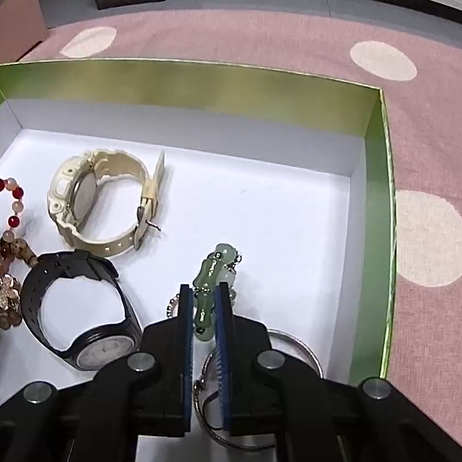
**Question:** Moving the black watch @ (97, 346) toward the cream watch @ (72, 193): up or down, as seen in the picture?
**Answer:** up

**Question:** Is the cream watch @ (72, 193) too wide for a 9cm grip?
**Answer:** nope

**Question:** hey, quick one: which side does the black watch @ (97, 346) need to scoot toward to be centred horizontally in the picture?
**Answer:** right

